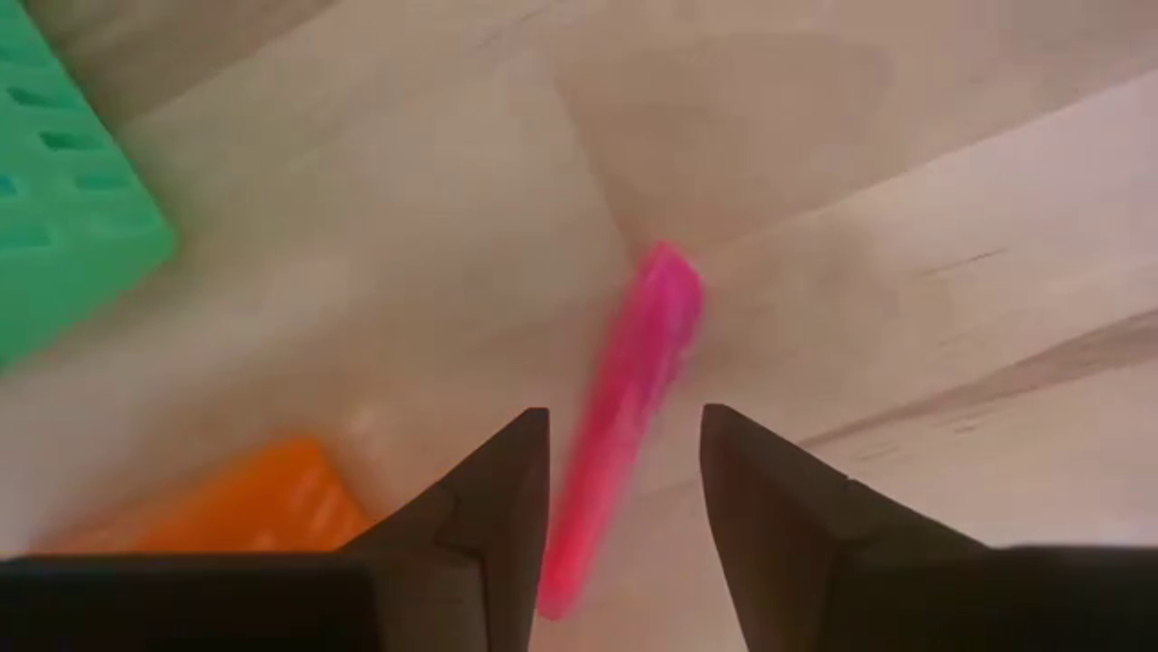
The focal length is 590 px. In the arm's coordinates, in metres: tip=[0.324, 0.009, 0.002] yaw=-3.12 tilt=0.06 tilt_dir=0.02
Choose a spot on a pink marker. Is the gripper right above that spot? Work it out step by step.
Pink marker: at (657, 323)
Spot straight below the gripper: (629, 403)
Offset right in the picture: about 0.004 m
Offset up in the picture: about 0.017 m
Picture right, in the arm's axes = (cos(yaw), sin(yaw)) = (cos(-3.12), sin(-3.12)) = (-1.000, -0.022)
Picture up, in the arm's axes = (-sin(yaw), cos(yaw)) = (0.022, -1.000)
Move = offset right * picture right + offset up * picture up = 0.004 * (-1.000, -0.022) + 0.017 * (0.022, -1.000) = (-0.004, -0.017) m
Goal = tip + move = (0.324, 0.009) + (-0.004, -0.017) = (0.320, -0.008) m
Length of the move = sqrt((-0.004)^2 + (-0.017)^2) = 0.017 m
Lined up (within 0.02 m)? 0.017 < 0.02, so yes
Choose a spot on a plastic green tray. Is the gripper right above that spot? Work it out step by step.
Plastic green tray: at (85, 234)
Spot straight below the gripper: (629, 403)
Offset right in the picture: about -0.083 m
Offset up in the picture: about 0.039 m
Picture right, in the arm's axes = (cos(yaw), sin(yaw)) = (cos(-3.12), sin(-3.12)) = (-1.000, -0.022)
Picture up, in the arm's axes = (-sin(yaw), cos(yaw)) = (0.022, -1.000)
Move = offset right * picture right + offset up * picture up = -0.083 * (-1.000, -0.022) + 0.039 * (0.022, -1.000) = (0.084, -0.037) m
Goal = tip + move = (0.324, 0.009) + (0.084, -0.037) = (0.408, -0.028) m
Length of the move = sqrt(0.084^2 + (-0.037)^2) = 0.092 m
Lined up (within 0.02 m)? 0.092 >= 0.02, so no
